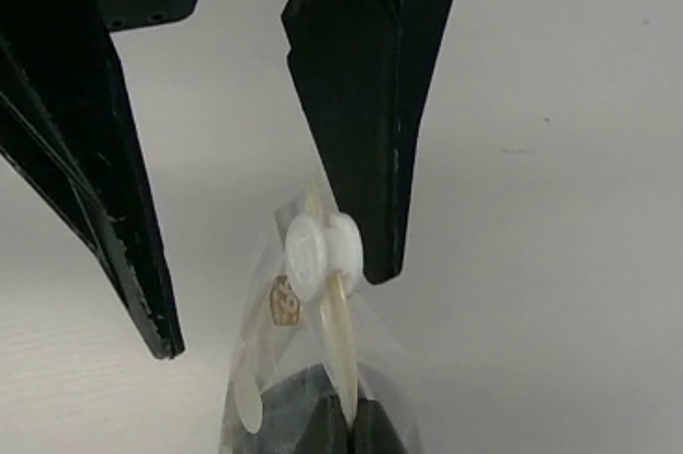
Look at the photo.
- What is the distance that the fingertips are from the pale zipper @ 341,332?
- roughly 0.8 inches
